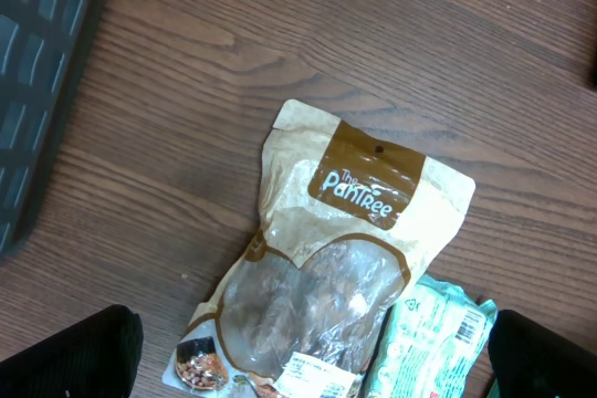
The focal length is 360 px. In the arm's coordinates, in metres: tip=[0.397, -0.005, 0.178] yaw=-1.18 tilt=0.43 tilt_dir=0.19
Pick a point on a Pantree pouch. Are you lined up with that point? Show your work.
Pantree pouch: at (362, 202)
Going straight down, the gripper lands at: (288, 242)
Error right in the picture ≈ 0.052 m
Error up in the picture ≈ 0.026 m
Picture right, in the arm's axes = (cos(yaw), sin(yaw)) = (cos(-1.18), sin(-1.18)) = (0.381, -0.925)
Picture up, in the arm's axes = (-sin(yaw), cos(yaw)) = (0.925, 0.381)
Move = error right × picture right + error up × picture up = 0.052 × (0.381, -0.925) + 0.026 × (0.925, 0.381) = (0.044, -0.038) m
New position = tip + move = (0.397, -0.005) + (0.044, -0.038) = (0.441, -0.043) m
Distance to move = √(0.044² + (-0.038)²) = 0.058 m
Lined up (within 0.02 m)? 0.058 ≥ 0.02, so no
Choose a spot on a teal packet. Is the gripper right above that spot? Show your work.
Teal packet: at (438, 327)
Going straight down, the gripper lands at: (288, 242)
Error right in the picture ≈ 0.115 m
Error up in the picture ≈ -0.068 m
Picture right, in the arm's axes = (cos(yaw), sin(yaw)) = (cos(-1.18), sin(-1.18)) = (0.381, -0.925)
Picture up, in the arm's axes = (-sin(yaw), cos(yaw)) = (0.925, 0.381)
Move = error right × picture right + error up × picture up = 0.115 × (0.381, -0.925) + (-0.068) × (0.925, 0.381) = (-0.019, -0.132) m
New position = tip + move = (0.397, -0.005) + (-0.019, -0.132) = (0.378, -0.137) m
Distance to move = √((-0.019)² + (-0.132)²) = 0.133 m
Lined up (within 0.02 m)? 0.133 ≥ 0.02, so no
